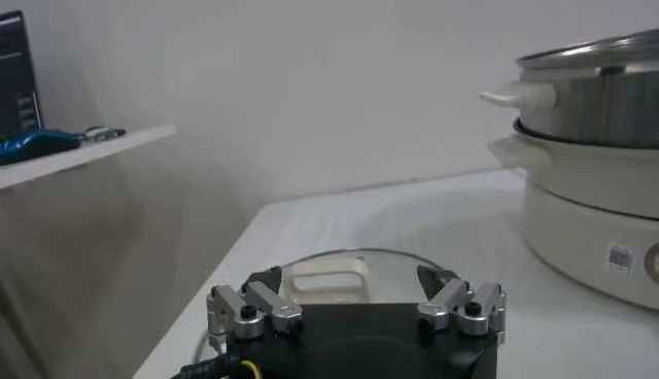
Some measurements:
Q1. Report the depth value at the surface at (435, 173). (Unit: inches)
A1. The camera is separated from the surface at (435, 173) by 27.7in.

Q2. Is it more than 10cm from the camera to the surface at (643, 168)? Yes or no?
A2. yes

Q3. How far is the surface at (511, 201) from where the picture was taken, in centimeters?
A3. Measured from the camera, the surface at (511, 201) is 53.9cm away.

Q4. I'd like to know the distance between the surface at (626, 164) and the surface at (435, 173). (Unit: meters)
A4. Straight-line distance, the surface at (626, 164) to the surface at (435, 173): 0.446m.

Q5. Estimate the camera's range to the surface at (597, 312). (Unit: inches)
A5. The surface at (597, 312) appears at a camera distance of 11.7in.

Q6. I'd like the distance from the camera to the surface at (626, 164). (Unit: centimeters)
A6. The camera sees the surface at (626, 164) at a depth of 25.8cm.

